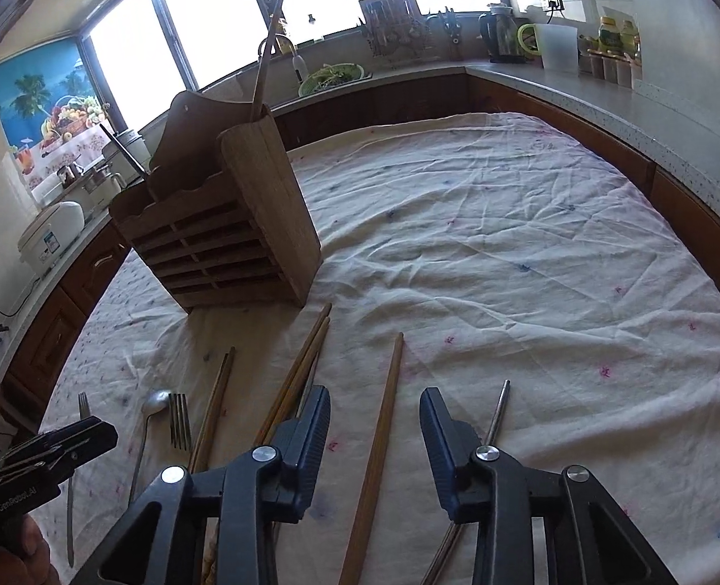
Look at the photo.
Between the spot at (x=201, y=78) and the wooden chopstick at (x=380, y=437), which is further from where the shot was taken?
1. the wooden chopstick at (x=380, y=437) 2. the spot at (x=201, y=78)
2
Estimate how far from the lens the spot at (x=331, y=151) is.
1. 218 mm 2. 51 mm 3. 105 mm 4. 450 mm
4
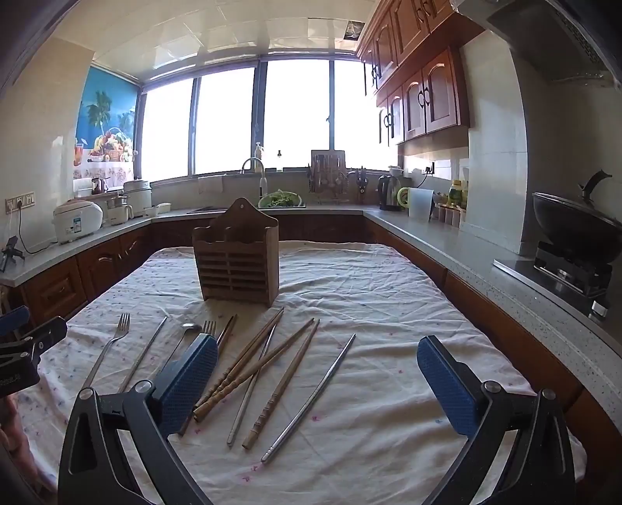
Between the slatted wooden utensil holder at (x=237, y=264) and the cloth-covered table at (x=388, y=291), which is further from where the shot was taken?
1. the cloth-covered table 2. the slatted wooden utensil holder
1
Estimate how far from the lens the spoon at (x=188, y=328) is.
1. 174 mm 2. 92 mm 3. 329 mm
3
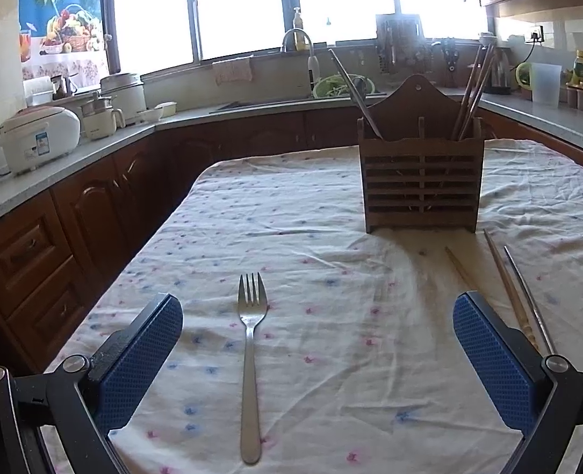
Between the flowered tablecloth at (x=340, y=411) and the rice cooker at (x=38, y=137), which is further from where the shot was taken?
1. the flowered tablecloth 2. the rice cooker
2
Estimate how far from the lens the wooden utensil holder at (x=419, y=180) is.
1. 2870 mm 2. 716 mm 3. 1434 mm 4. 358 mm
4
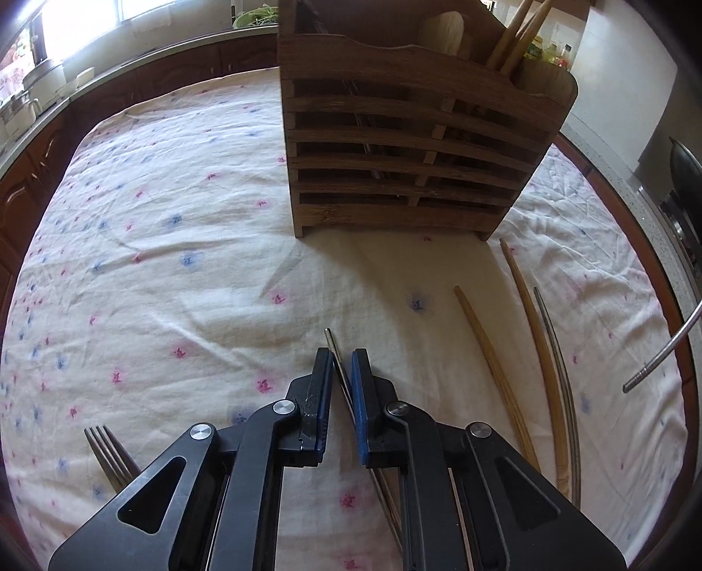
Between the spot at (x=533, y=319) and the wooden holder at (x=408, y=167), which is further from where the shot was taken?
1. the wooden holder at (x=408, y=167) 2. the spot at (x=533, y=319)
2
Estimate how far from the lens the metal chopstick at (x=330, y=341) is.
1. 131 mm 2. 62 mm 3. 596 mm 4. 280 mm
1
